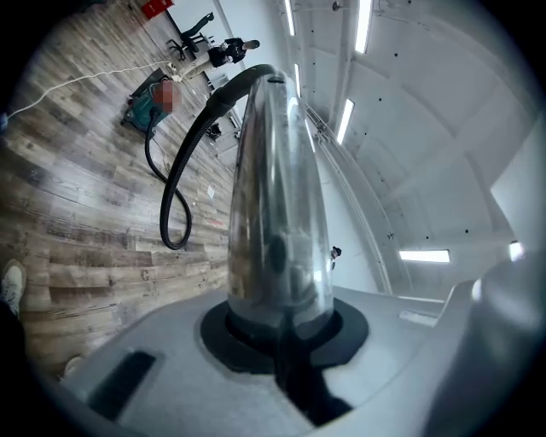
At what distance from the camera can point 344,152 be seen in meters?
3.148

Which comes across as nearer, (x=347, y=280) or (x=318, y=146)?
(x=347, y=280)

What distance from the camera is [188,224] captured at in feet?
3.485

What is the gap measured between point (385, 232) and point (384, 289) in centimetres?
166.6

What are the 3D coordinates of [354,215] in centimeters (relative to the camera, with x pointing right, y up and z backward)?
(229.6, 4.0, -353.0)

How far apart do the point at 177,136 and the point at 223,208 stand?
46.31 inches

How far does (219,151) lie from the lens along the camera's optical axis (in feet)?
8.294

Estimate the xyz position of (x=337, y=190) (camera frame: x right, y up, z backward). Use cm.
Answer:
(186.9, 81.4, -378.2)

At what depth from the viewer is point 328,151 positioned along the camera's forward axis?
3621 millimetres

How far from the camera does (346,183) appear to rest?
329.5 cm

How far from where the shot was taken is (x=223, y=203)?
1951mm

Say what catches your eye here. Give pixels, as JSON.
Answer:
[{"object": "metal wand", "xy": [274, 170]}, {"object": "hose", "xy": [175, 188]}]

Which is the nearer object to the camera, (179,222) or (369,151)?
(179,222)

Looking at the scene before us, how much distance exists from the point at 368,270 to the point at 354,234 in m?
1.148

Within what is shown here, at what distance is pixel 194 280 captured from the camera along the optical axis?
0.901 metres

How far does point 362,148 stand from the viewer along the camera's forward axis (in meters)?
3.076

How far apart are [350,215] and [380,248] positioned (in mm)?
1308

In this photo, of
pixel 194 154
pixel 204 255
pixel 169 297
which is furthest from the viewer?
pixel 194 154
